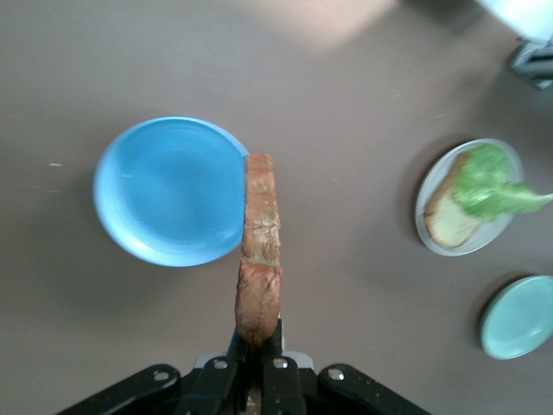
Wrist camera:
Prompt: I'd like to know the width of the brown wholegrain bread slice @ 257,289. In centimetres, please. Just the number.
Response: 1.6

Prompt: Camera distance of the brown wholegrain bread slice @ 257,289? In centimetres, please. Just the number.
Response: 13.2

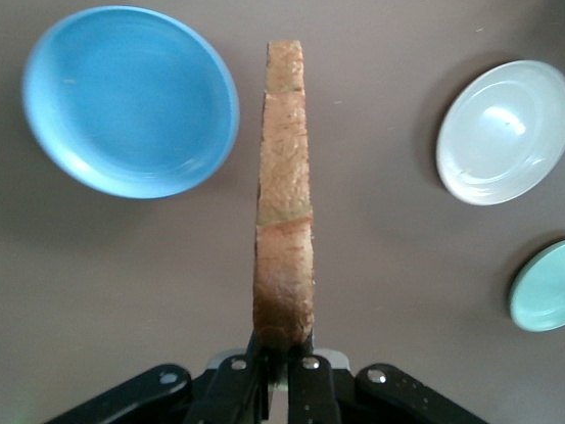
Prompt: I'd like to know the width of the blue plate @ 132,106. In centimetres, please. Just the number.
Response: 20.2

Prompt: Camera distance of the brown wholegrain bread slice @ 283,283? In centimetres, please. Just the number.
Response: 12.1

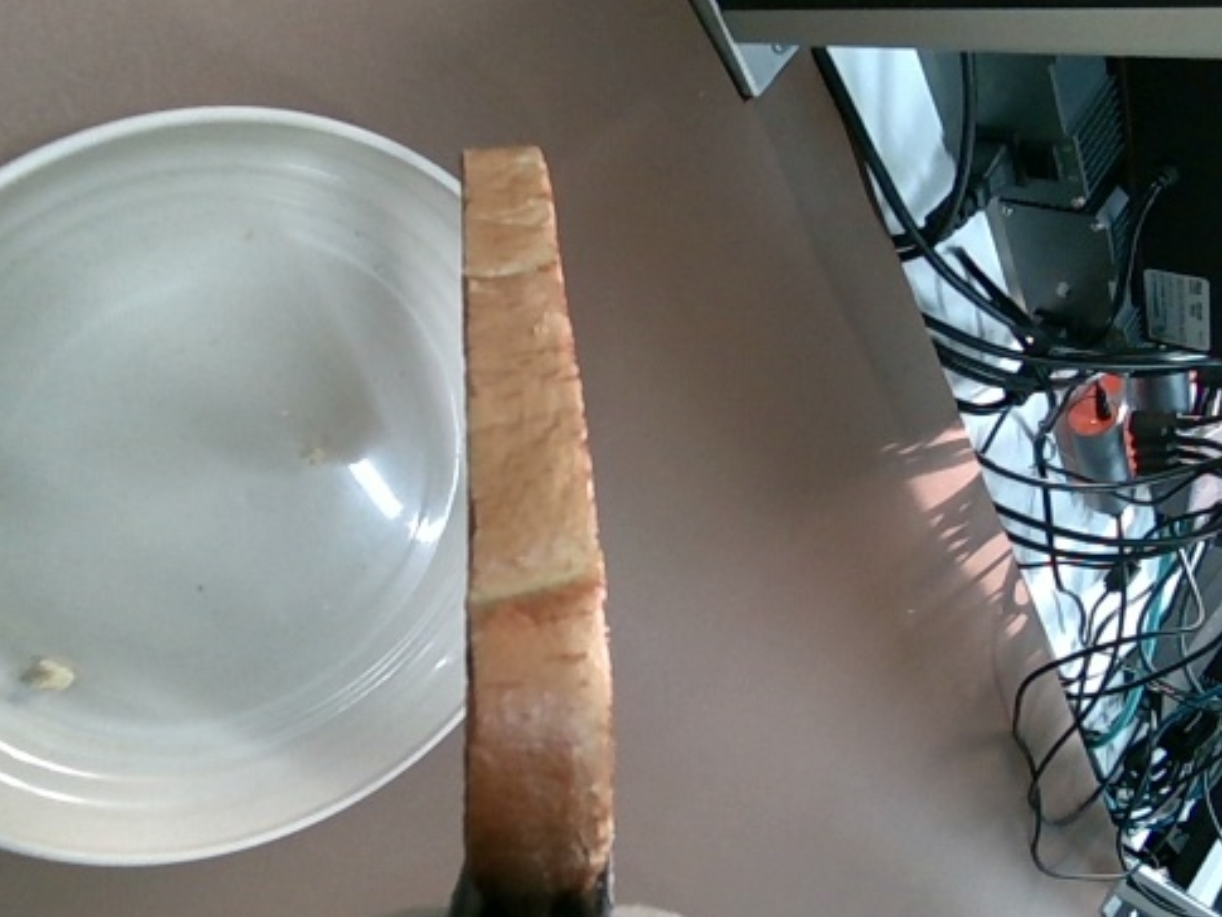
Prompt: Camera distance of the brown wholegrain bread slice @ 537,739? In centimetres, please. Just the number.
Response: 12.2

